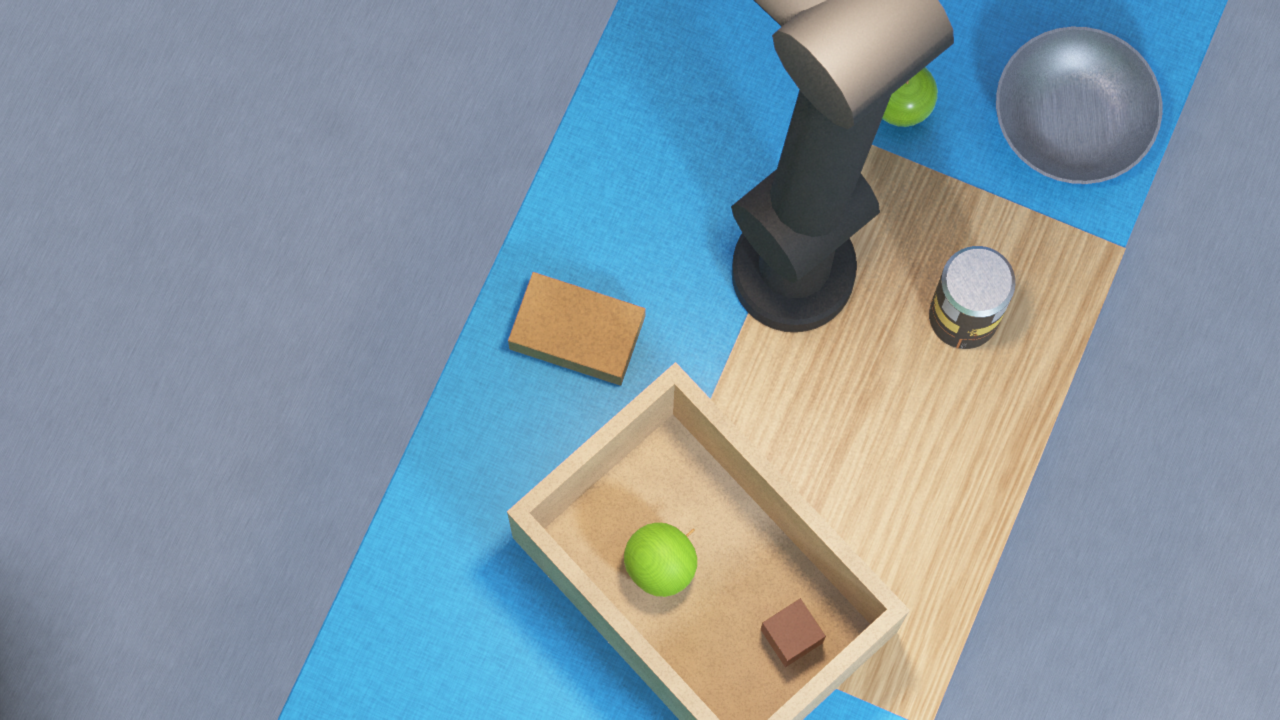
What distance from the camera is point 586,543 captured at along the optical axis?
2583mm

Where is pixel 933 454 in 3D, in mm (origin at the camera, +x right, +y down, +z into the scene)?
(270, 87, 2607)

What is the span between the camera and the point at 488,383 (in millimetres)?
2625

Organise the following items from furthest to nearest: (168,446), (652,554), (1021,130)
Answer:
1. (168,446)
2. (1021,130)
3. (652,554)

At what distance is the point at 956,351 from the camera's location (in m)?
2.632

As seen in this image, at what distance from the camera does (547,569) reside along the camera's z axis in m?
2.539

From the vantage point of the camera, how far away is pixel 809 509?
2472 millimetres

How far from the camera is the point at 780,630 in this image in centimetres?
252.1

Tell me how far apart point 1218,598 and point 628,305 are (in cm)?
112.0

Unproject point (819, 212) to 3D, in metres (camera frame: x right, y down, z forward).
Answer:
(0.148, -0.122, 2.339)

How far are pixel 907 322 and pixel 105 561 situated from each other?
47.99 inches

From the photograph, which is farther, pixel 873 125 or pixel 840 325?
pixel 840 325

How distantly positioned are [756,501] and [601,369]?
186mm

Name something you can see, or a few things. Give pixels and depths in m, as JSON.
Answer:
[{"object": "box", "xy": [576, 328], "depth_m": 2.604}, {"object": "bowl", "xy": [1079, 105], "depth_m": 2.690}]

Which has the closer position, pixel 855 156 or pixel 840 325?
pixel 855 156

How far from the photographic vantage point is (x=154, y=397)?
136.58 inches

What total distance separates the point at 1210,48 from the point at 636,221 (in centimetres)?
120.2

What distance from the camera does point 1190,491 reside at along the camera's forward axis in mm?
3442
